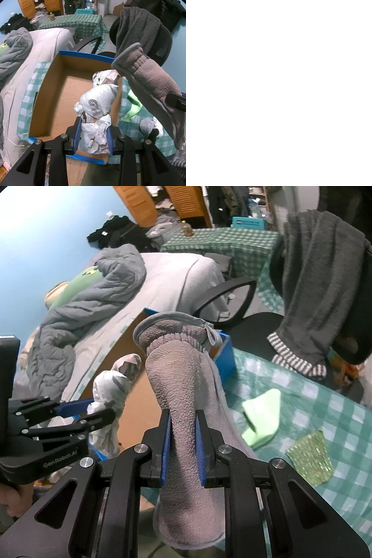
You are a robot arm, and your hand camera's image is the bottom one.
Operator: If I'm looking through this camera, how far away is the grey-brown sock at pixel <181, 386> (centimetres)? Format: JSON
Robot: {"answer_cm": 12.5}
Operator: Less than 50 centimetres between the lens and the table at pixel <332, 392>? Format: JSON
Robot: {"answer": true}
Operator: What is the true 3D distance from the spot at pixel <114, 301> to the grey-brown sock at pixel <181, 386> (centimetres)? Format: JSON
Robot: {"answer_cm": 108.4}
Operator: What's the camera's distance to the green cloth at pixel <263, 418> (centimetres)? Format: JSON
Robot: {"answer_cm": 28.8}
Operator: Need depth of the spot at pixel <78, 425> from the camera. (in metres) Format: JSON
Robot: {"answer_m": 0.134}
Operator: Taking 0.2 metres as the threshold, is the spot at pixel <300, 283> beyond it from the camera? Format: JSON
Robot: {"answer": true}
